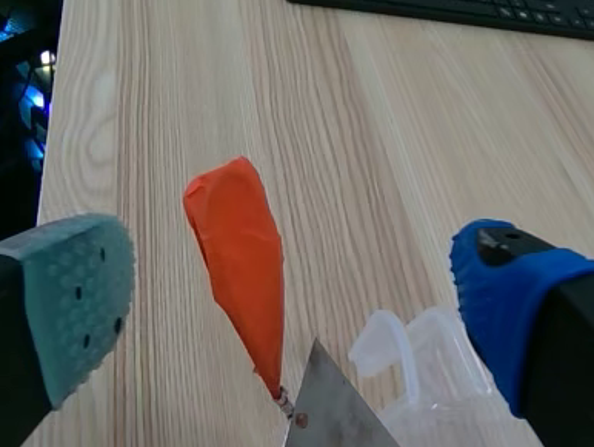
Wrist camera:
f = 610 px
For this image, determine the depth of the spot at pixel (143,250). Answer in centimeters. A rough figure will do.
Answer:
31 centimeters
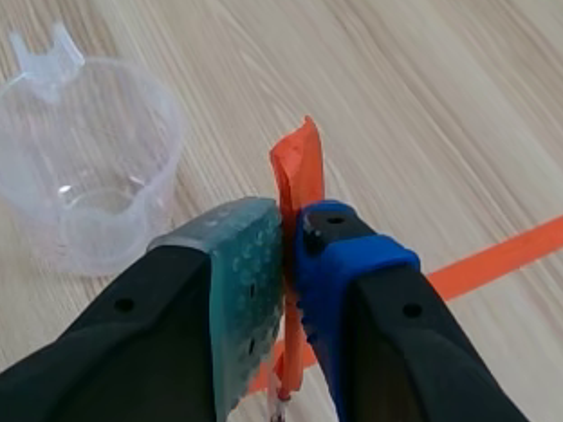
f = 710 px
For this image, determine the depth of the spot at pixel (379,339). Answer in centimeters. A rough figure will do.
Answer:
9 centimeters
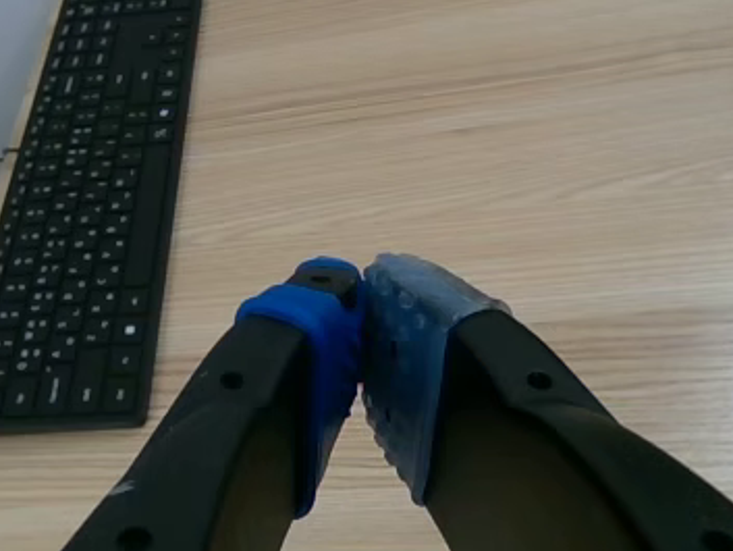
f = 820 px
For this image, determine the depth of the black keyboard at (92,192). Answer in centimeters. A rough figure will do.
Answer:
50 centimeters
